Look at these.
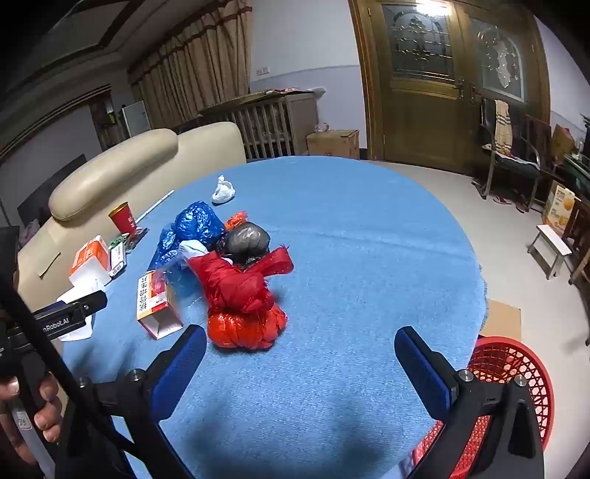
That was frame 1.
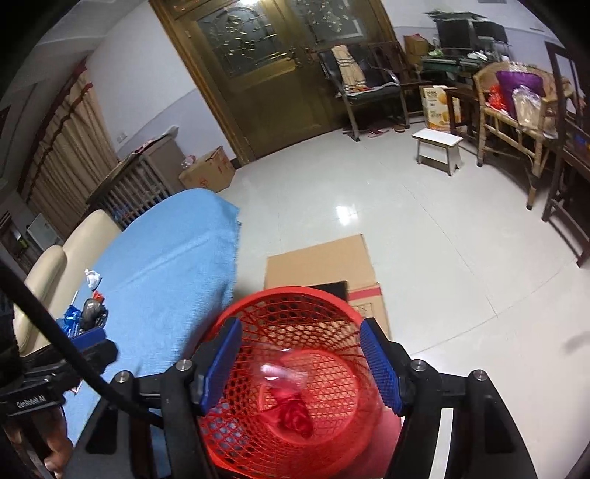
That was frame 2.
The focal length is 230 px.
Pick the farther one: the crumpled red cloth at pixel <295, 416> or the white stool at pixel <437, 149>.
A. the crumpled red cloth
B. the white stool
B
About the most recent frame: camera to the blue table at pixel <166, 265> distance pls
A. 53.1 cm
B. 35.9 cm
B
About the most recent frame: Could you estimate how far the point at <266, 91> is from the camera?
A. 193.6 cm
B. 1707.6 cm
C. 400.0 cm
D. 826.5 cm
A
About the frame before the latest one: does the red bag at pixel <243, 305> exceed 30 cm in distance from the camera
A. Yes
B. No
B
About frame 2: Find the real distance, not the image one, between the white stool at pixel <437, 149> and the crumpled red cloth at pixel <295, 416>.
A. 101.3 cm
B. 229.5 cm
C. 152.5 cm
C
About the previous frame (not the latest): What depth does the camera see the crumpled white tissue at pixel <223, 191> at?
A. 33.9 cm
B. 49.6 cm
B
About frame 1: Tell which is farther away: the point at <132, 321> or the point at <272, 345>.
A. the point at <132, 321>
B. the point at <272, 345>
A
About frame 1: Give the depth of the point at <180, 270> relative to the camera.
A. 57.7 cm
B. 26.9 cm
B
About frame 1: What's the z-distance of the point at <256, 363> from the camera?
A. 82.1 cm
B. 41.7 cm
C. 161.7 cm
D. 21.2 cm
D
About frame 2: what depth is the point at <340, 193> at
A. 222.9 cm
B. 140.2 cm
B
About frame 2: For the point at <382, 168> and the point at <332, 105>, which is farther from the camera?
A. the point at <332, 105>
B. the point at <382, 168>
A
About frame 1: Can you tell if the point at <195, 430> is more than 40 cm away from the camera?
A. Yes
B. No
B
